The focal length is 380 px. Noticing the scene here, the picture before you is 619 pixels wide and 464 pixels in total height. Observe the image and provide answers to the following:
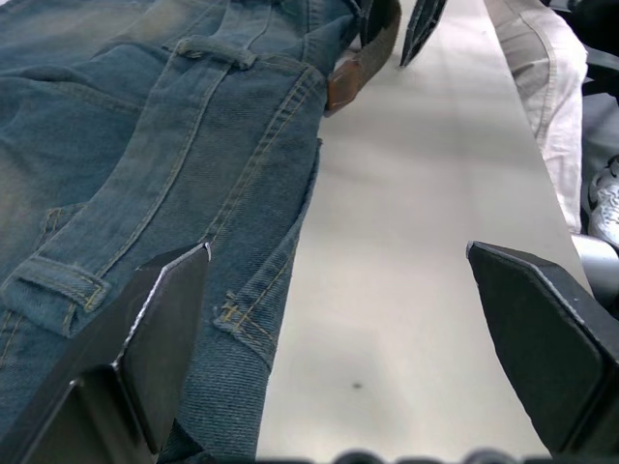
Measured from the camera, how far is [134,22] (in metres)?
0.35

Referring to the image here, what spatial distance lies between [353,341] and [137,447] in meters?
0.12

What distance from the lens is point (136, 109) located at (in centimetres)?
26.7

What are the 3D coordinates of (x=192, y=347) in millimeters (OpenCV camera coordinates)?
(-26, 27, 87)

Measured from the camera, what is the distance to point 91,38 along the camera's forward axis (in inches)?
13.32

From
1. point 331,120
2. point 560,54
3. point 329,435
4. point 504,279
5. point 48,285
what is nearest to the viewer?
point 504,279

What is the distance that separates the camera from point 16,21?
1.190 ft

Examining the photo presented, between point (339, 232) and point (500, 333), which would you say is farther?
point (339, 232)

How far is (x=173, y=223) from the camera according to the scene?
207mm

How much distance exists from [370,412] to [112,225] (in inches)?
6.32

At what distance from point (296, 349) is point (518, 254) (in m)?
0.11

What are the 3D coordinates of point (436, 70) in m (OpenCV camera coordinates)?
(0.107, -0.133, 0.313)

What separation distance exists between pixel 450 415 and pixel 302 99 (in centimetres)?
19.5

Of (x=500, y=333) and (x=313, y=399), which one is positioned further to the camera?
(x=313, y=399)

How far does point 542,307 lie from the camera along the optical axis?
0.07 metres

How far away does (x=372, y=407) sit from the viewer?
0.491 feet

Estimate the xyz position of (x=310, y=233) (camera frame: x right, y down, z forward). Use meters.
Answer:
(0.002, 0.001, 0.207)

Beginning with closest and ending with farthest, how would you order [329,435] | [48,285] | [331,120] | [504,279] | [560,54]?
[504,279] → [329,435] → [48,285] → [331,120] → [560,54]

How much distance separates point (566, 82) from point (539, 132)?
10.5 cm

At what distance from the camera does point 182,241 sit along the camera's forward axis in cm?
19.8

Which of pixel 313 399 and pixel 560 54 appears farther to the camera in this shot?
pixel 560 54

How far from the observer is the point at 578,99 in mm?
776

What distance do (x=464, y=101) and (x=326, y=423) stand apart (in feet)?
0.81
